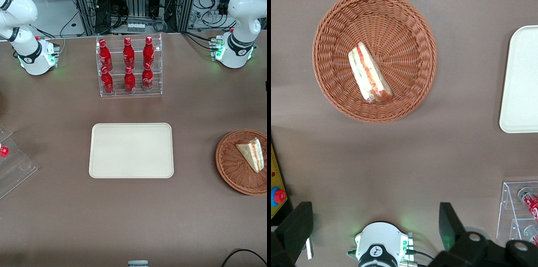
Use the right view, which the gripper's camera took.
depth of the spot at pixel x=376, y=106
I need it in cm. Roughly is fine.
58
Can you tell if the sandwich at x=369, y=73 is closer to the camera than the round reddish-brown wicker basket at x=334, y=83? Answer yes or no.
Yes.
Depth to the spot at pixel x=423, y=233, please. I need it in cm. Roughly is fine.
75
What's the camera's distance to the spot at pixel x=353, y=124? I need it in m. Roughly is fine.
0.62
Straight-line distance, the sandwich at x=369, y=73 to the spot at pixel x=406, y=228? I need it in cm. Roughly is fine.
54
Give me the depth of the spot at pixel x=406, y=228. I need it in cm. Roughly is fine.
75
